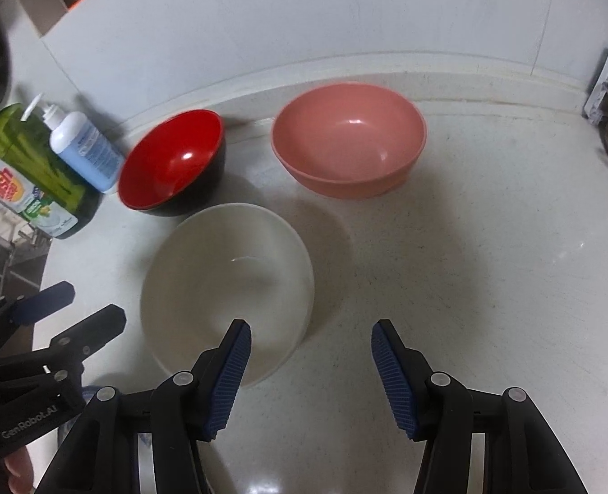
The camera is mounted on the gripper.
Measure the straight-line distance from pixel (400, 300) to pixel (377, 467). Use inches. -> Just about 5 inches.
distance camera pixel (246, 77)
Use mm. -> 261 millimetres.
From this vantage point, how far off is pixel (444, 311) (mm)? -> The camera is 183 millimetres from pixel (444, 311).
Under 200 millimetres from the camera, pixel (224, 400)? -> yes
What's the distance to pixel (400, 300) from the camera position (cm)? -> Estimated at 19 centimetres.
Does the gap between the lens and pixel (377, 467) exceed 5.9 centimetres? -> yes
